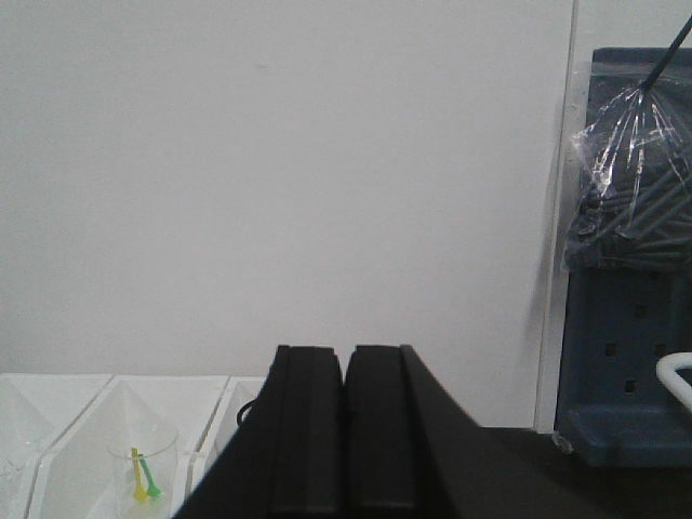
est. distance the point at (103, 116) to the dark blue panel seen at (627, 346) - 78.6 centimetres
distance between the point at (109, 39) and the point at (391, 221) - 44.2 centimetres
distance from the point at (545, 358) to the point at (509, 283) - 12.4 centimetres
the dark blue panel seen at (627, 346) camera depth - 75.5 centimetres
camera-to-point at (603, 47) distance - 68.5 centimetres
